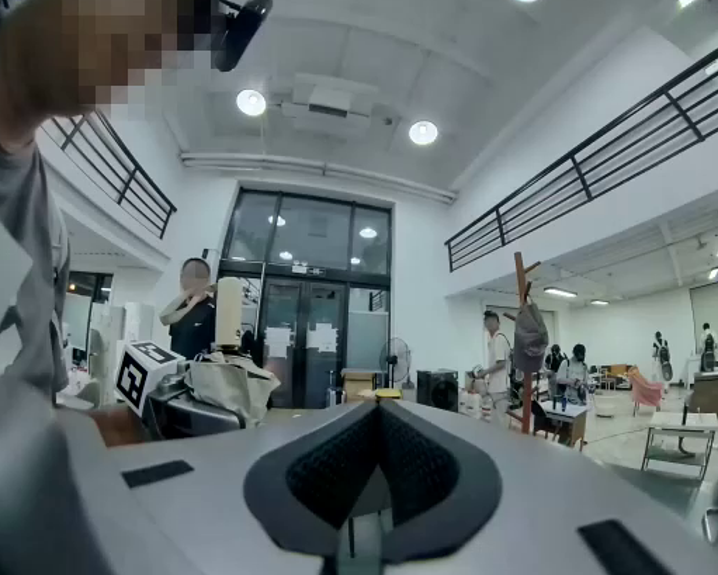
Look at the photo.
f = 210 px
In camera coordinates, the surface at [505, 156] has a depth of two hundred ninety-one centimetres.
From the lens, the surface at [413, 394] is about three hundred fifty-one centimetres away.
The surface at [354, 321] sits four hundred nine centimetres from the camera.
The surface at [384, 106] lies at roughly three hundred twenty-eight centimetres from the camera.
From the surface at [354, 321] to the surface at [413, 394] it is one hundred seventy-eight centimetres.
